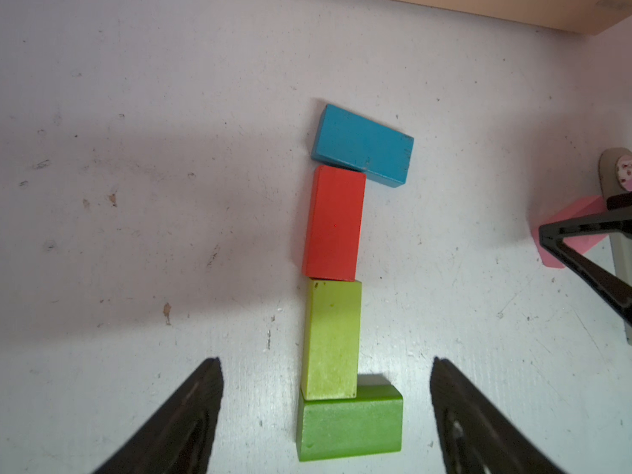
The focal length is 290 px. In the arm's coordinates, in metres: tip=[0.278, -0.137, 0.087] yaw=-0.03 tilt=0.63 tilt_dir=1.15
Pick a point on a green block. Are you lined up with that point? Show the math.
Green block: pixel (349, 422)
Where the gripper would land if lowered straight down: (289, 322)
Gap right in the picture ≈ 0.031 m
Gap up in the picture ≈ -0.049 m
Picture right, in the arm's axes = (cos(yaw), sin(yaw)) = (cos(-0.03), sin(-0.03)) = (1.000, -0.030)
Picture up, in the arm's axes = (-sin(yaw), cos(yaw)) = (0.030, 1.000)
Move = gap right * picture right + gap up * picture up = 0.031 * (1.000, -0.030) + (-0.049) * (0.030, 1.000) = (0.030, -0.050) m
Target = tip + move = (0.278, -0.137) + (0.030, -0.050) = (0.308, -0.187) m
Length of the move = sqrt(0.030^2 + (-0.050)^2) = 0.058 m
Lined up (within 0.02 m)? 0.058 >= 0.02, so no
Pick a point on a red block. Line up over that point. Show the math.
Red block: pixel (333, 224)
Where the gripper would land if lowered straight down: (289, 322)
Gap right in the picture ≈ 0.021 m
Gap up in the picture ≈ 0.053 m
Picture right, in the arm's axes = (cos(yaw), sin(yaw)) = (cos(-0.03), sin(-0.03)) = (1.000, -0.030)
Picture up, in the arm's axes = (-sin(yaw), cos(yaw)) = (0.030, 1.000)
Move = gap right * picture right + gap up * picture up = 0.021 * (1.000, -0.030) + 0.053 * (0.030, 1.000) = (0.023, 0.052) m
Target = tip + move = (0.278, -0.137) + (0.023, 0.052) = (0.301, -0.085) m
Length of the move = sqrt(0.023^2 + 0.052^2) = 0.057 m
Already lined up (within 0.02 m)? 0.057 >= 0.02, so no
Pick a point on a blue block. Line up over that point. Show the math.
Blue block: pixel (363, 144)
Where the gripper would land if lowered straight down: (289, 322)
Gap right in the picture ≈ 0.039 m
Gap up in the picture ≈ 0.096 m
Picture right, in the arm's axes = (cos(yaw), sin(yaw)) = (cos(-0.03), sin(-0.03)) = (1.000, -0.030)
Picture up, in the arm's axes = (-sin(yaw), cos(yaw)) = (0.030, 1.000)
Move = gap right * picture right + gap up * picture up = 0.039 * (1.000, -0.030) + 0.096 * (0.030, 1.000) = (0.042, 0.095) m
Target = tip + move = (0.278, -0.137) + (0.042, 0.095) = (0.320, -0.042) m
Length of the move = sqrt(0.042^2 + 0.095^2) = 0.104 m
Already lined up (within 0.02 m)? 0.104 >= 0.02, so no
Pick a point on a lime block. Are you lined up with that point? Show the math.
Lime block: pixel (331, 339)
Where the gripper would land if lowered straight down: (289, 322)
Gap right in the picture ≈ 0.021 m
Gap up in the picture ≈ -0.006 m
Picture right, in the arm's axes = (cos(yaw), sin(yaw)) = (cos(-0.03), sin(-0.03)) = (1.000, -0.030)
Picture up, in the arm's axes = (-sin(yaw), cos(yaw)) = (0.030, 1.000)
Move = gap right * picture right + gap up * picture up = 0.021 * (1.000, -0.030) + (-0.006) * (0.030, 1.000) = (0.021, -0.007) m
Target = tip + move = (0.278, -0.137) + (0.021, -0.007) = (0.299, -0.144) m
Length of the move = sqrt(0.021^2 + (-0.007)^2) = 0.022 m
Lined up (within 0.02 m)? 0.022 >= 0.02, so no
